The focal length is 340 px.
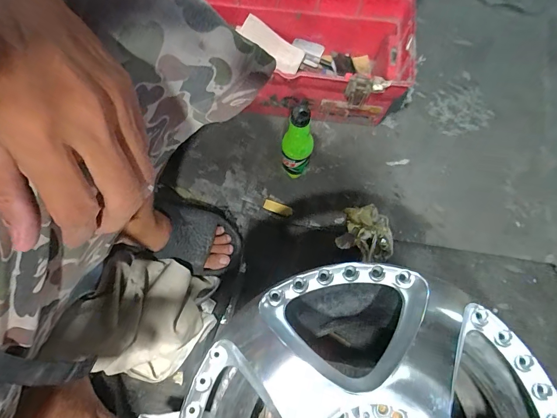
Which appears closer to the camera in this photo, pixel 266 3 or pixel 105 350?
pixel 105 350

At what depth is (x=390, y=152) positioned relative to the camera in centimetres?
71.7

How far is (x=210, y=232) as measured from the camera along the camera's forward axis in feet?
2.05

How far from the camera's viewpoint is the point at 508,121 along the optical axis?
2.390 feet

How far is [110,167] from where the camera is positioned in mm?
173

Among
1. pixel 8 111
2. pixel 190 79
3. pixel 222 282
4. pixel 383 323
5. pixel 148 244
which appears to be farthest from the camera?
pixel 222 282

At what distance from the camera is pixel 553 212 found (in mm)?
674

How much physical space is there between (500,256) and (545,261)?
0.08 m

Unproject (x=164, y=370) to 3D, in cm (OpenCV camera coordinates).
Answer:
(-19.7, 28.0, 59.6)

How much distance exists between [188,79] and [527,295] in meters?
0.70

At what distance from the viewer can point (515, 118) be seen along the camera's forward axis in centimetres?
72.6

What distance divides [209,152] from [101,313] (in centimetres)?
36.5

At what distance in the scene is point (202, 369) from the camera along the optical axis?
41.0 centimetres

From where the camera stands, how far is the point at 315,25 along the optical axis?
0.71m

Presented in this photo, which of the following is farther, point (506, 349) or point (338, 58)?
point (338, 58)

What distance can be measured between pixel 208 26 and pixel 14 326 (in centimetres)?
27.9

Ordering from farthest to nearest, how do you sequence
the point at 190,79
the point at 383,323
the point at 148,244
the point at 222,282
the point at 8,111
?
the point at 222,282, the point at 148,244, the point at 383,323, the point at 190,79, the point at 8,111

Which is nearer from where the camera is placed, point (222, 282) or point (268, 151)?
point (222, 282)

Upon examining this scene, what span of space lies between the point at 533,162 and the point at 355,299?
51.7 centimetres

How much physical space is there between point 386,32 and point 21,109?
71.9 centimetres

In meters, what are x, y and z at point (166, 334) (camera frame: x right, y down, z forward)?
(-0.183, 0.204, 0.563)

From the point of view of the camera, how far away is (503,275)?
0.64 meters

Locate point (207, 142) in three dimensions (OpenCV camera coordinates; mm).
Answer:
(-152, -142, 733)
